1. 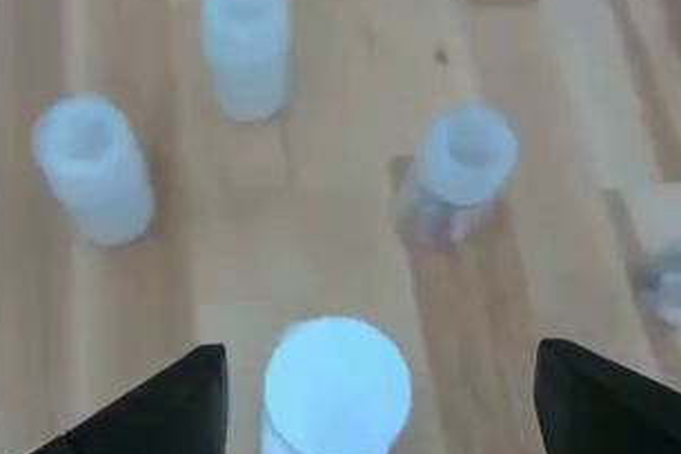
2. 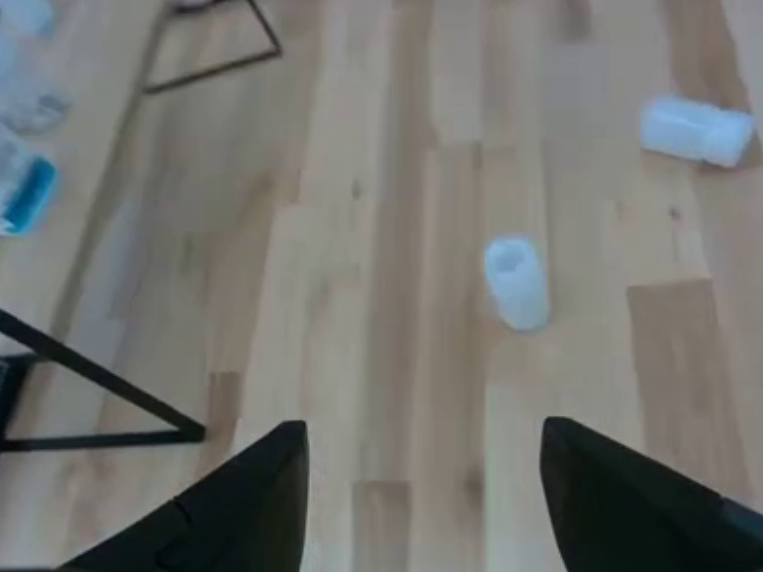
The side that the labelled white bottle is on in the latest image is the right.
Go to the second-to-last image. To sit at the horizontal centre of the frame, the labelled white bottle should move right.
